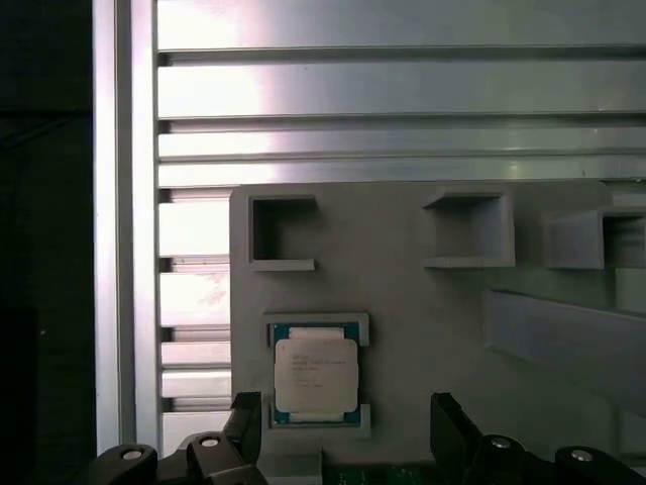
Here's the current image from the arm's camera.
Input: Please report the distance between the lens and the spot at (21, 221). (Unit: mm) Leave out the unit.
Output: 1052
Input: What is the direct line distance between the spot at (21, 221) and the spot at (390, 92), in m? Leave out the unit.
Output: 1.170
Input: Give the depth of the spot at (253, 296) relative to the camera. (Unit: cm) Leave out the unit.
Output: 22.3
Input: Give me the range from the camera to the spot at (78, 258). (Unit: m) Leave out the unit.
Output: 1.050
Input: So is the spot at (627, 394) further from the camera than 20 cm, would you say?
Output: no
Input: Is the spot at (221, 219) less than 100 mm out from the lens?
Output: no
